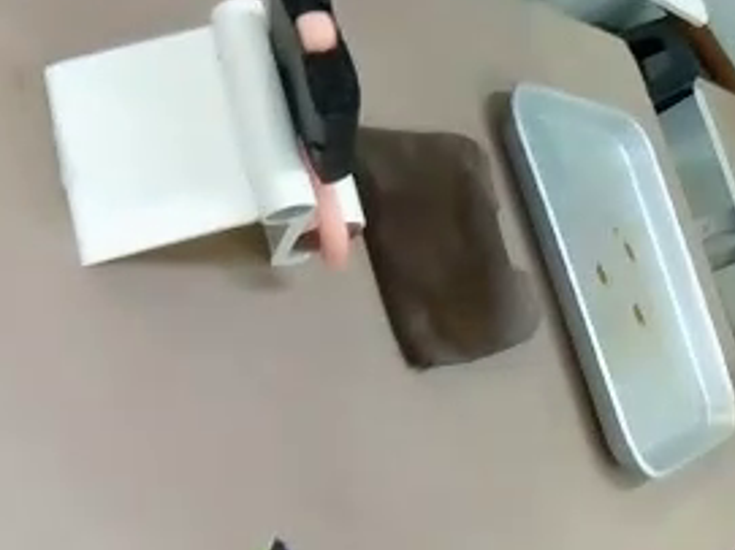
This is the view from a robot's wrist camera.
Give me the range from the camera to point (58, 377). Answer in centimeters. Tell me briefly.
Close to 41.8cm.
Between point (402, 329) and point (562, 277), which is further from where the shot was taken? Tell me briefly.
I think point (562, 277).
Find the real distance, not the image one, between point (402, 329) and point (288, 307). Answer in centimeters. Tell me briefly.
About 9.2cm, straight-line.
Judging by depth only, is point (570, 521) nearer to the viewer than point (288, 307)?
no
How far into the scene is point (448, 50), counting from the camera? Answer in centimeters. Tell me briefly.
Approximately 80.0cm.
